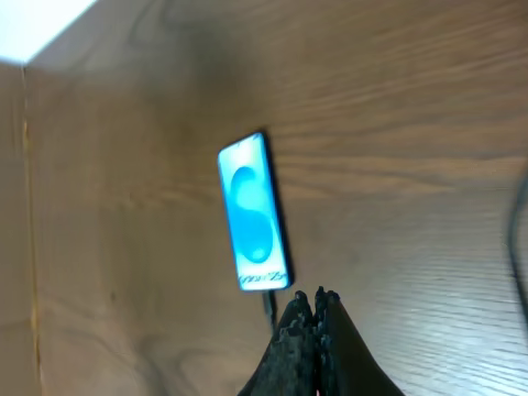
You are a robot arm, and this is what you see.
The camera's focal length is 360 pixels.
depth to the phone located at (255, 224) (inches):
14.2
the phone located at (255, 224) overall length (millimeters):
155
